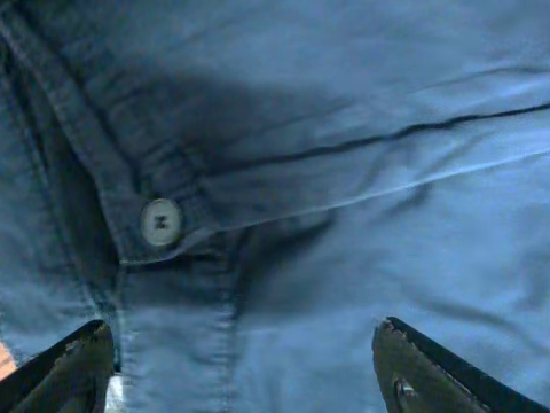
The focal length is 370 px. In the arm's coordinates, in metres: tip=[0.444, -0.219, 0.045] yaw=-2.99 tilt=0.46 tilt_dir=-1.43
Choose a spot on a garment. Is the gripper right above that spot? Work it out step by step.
Garment: pixel (368, 137)
Where the gripper would land: (240, 296)
Offset right in the picture: about 0.048 m
Offset up in the picture: about 0.062 m
Picture right, in the arm's axes = (cos(yaw), sin(yaw)) = (cos(-2.99), sin(-2.99)) = (-0.989, -0.151)
Picture up, in the arm's axes = (-sin(yaw), cos(yaw)) = (0.151, -0.989)
Move = offset right * picture right + offset up * picture up = 0.048 * (-0.989, -0.151) + 0.062 * (0.151, -0.989) = (-0.038, -0.069) m
Target = tip + move = (0.444, -0.219) + (-0.038, -0.069) = (0.406, -0.288) m
Length of the move = sqrt((-0.038)^2 + (-0.069)^2) = 0.079 m
Lined up (within 0.02 m)? 0.079 >= 0.02, so no
